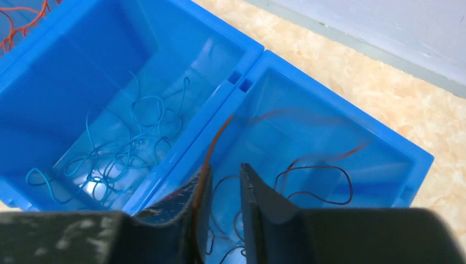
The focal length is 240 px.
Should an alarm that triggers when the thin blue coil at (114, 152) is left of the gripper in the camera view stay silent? No.
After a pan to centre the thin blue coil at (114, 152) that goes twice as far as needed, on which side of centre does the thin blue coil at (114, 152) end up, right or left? Right.
